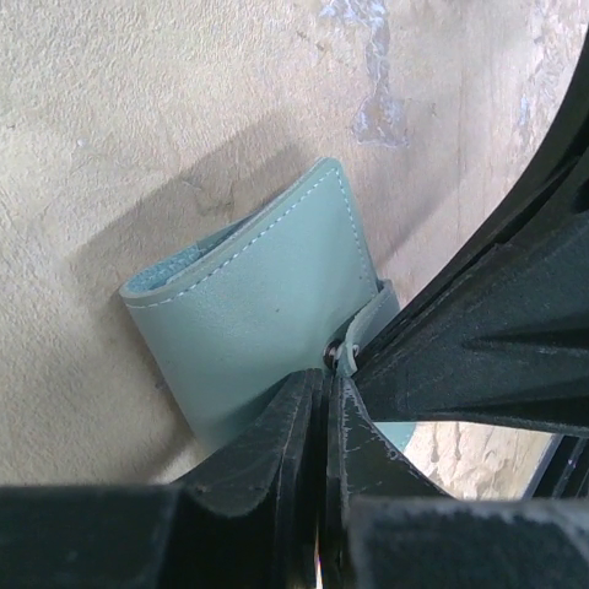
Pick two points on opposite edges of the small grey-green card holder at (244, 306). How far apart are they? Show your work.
Physical span ≈ 6.4 cm
Edge pixels: (160, 365), (366, 248)
Span in pixels = √((366 − 160)² + (365 − 248)²) = 237 px
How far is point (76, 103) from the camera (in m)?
0.115
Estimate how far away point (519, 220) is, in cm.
13.2
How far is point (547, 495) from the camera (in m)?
0.355
